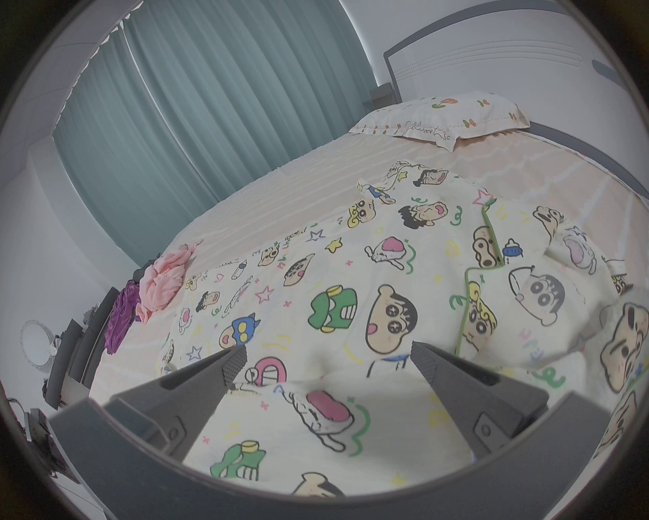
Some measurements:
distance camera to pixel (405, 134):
42.8 cm
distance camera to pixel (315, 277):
19.2 cm
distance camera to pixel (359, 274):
16.9 cm
